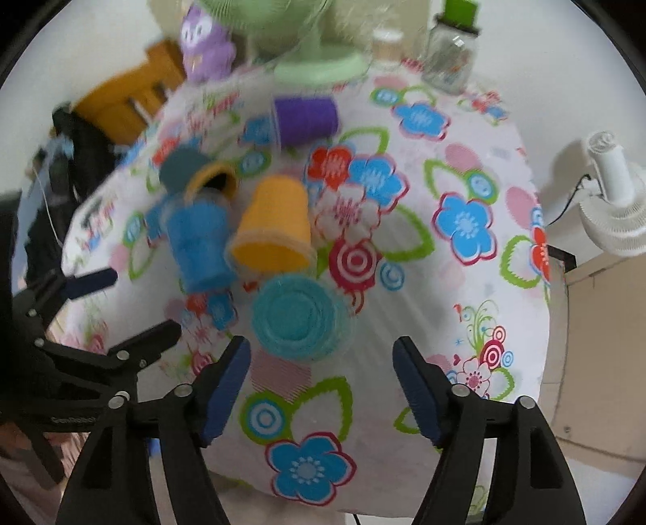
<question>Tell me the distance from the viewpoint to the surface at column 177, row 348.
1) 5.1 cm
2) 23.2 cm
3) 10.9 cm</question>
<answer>2)</answer>
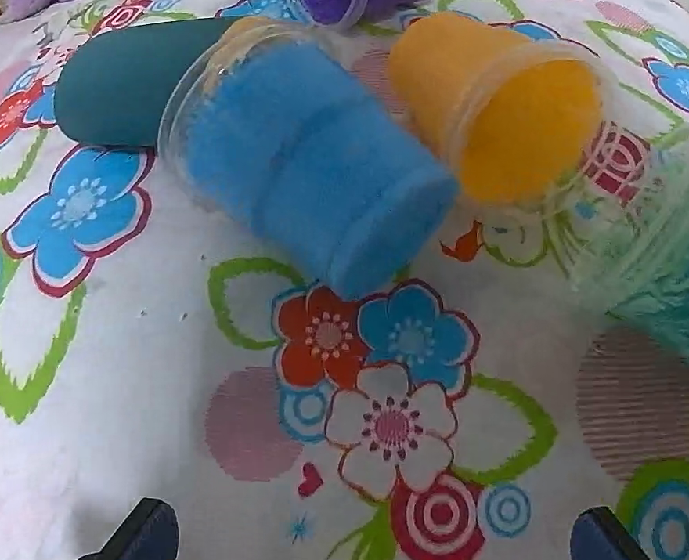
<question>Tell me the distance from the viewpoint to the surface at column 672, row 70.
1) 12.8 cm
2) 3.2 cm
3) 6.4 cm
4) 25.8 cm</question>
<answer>4)</answer>
